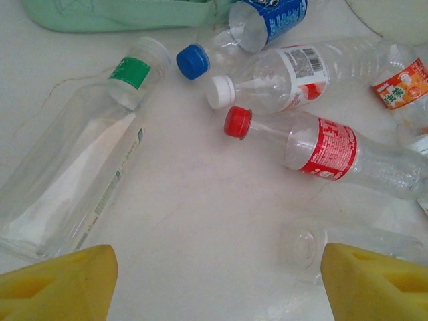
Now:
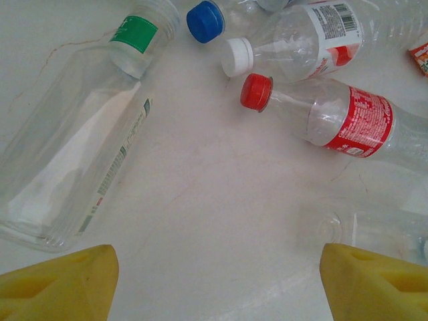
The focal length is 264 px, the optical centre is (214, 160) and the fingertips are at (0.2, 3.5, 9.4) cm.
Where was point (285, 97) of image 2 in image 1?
[263, 127]
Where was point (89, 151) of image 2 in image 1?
[88, 174]
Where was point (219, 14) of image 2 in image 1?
[205, 55]
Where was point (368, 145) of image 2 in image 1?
[337, 169]
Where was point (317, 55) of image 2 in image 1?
[290, 91]
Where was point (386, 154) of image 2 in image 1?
[355, 177]
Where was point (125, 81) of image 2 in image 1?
[121, 112]
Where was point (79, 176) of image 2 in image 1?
[77, 197]
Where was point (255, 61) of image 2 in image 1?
[236, 96]
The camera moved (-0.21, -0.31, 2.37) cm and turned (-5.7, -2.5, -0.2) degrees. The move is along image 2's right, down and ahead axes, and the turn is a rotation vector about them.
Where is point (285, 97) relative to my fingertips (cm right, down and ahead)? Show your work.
Same point in image 1: (263, 127)
Lens distortion: small
Corrected for the turn = (263, 127) rotated by (5.7, 2.5, 0.2) degrees = (276, 100)
Parallax in x = 276 - 285 = -9 px, too small to triangulate
Depth ≈ 23.0 cm
Right of the camera = (x - centre x) * depth / focal length = (285 - 214) * 23.0 / 264 = 6.2 cm
Down from the camera = (y - centre y) * depth / focal length = (97 - 160) * 23.0 / 264 = -5.5 cm
Offset = (right, down, depth) - fingertips = (6.2, -5.5, 23.0) - (0.2, 3.5, 9.4) = (6.0, -9.0, 13.6) cm
If I closed now, would that point be between the fingertips? no
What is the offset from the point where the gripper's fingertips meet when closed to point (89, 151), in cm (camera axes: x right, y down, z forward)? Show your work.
Same point in image 1: (88, 174)
Lens distortion: small
Corrected for the turn = (88, 174) rotated by (5.7, 2.5, 0.2) degrees = (102, 147)
Parallax in x = 102 - 89 = 13 px
Pixels from centre = 102 - 214 = -112 px
Depth = (focal length * move right - pixels from centre * move ahead) / parallax = (264 * (-0.21) - (-112) * 2.37) / 13 = (-55.44 - (-265.44)) / 13 = 210 / 13 = 16.2 cm
Right of the camera = (x - centre x) * depth / focal length = (89 - 214) * 16.2 / 264 = -7.7 cm
Down from the camera = (y - centre y) * depth / focal length = (151 - 160) * 16.2 / 264 = -0.6 cm
Offset = (right, down, depth) - fingertips = (-7.7, -0.6, 16.2) - (0.2, 3.5, 9.4) = (-7.9, -4.1, 6.8) cm
If I closed now, would that point be between the fingertips? no
